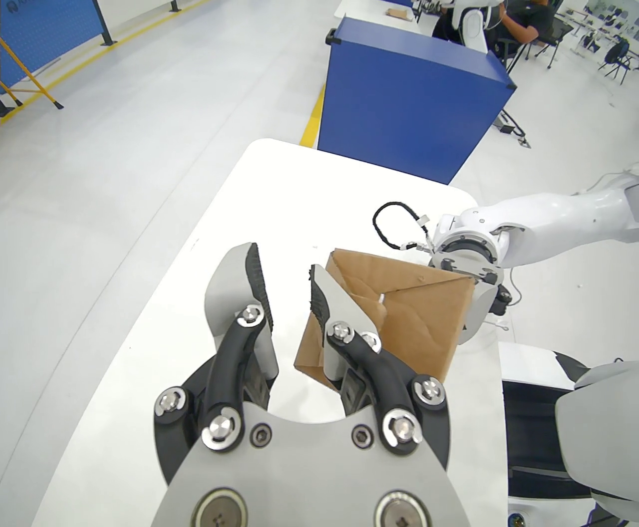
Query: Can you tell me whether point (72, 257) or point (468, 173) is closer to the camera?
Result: Point (72, 257)
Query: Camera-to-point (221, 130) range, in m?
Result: 1.715 meters
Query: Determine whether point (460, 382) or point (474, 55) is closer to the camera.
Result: Point (460, 382)
